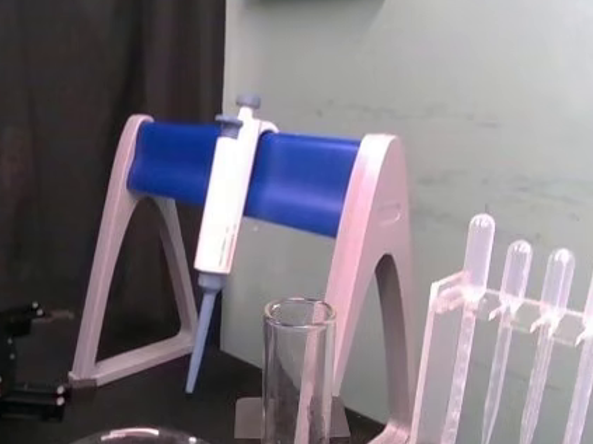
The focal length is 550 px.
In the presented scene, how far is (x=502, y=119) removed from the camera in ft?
2.355

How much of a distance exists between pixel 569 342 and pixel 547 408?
1.638ft

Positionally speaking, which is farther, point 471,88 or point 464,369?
point 471,88

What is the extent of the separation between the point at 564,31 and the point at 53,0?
0.664 metres

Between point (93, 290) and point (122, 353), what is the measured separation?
0.123m

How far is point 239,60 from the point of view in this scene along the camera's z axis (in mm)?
955

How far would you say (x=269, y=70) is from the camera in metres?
0.922

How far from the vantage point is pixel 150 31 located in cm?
86.0

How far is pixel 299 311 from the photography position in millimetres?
141

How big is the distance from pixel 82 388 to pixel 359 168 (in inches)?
14.51

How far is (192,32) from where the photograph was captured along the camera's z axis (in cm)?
88.9

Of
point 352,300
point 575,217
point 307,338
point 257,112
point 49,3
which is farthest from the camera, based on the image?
point 257,112

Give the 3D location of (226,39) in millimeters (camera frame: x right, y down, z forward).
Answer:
(-123, -317, 961)

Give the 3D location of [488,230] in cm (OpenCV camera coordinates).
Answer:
(11.5, 0.5, 34.3)

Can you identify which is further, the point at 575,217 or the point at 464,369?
the point at 575,217

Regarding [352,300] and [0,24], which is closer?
[352,300]

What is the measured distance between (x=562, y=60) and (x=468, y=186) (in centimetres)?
18.4

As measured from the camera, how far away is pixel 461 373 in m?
0.367

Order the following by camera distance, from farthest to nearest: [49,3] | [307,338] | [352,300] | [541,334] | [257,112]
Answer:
[257,112]
[49,3]
[352,300]
[541,334]
[307,338]

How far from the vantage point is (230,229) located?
420mm

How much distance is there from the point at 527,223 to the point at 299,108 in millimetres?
386

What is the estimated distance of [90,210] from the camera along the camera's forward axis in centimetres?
87.1

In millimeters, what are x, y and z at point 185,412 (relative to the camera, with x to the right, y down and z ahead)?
(-110, 190, 537)
